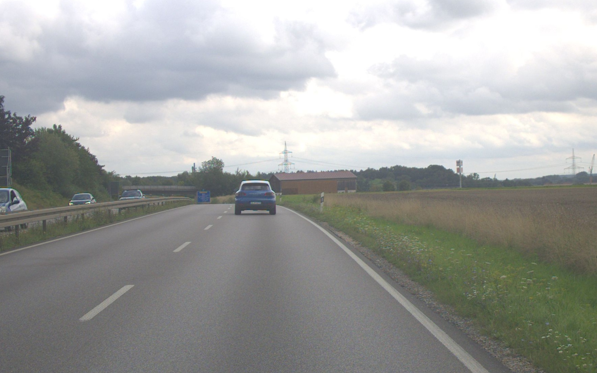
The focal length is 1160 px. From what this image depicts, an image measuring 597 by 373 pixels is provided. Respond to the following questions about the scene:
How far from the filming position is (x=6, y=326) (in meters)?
12.2

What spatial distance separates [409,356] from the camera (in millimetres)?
10035

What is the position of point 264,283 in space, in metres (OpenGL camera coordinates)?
(-0.49, -1.39, -16.78)

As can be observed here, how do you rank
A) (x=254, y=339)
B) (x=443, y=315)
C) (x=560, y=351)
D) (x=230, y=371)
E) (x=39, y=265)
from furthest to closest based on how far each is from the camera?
(x=39, y=265)
(x=443, y=315)
(x=254, y=339)
(x=560, y=351)
(x=230, y=371)

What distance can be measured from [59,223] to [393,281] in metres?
20.4

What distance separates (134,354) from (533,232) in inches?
606

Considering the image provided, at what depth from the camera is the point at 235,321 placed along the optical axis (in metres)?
12.4

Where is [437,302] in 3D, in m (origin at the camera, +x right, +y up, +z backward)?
(1.74, -1.44, -14.50)

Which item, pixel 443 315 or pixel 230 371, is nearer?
pixel 230 371

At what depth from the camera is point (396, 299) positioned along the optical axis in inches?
577

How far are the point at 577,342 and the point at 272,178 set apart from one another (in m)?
42.1

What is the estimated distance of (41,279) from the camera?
17.8 m

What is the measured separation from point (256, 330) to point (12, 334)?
241 centimetres

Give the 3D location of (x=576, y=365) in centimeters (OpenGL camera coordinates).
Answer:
(219, -140, -913)

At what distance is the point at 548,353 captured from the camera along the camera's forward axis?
385 inches

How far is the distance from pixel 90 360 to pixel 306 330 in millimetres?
2688

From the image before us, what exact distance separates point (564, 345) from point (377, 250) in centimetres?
1525

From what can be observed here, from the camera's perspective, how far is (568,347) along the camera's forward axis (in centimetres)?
996

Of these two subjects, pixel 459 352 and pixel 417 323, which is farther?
pixel 417 323

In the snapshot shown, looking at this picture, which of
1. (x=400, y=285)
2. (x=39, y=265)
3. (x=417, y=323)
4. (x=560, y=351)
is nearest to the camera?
(x=560, y=351)

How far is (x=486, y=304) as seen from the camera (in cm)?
1343

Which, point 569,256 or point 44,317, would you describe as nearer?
point 44,317

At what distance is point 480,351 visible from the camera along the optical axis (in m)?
10.4
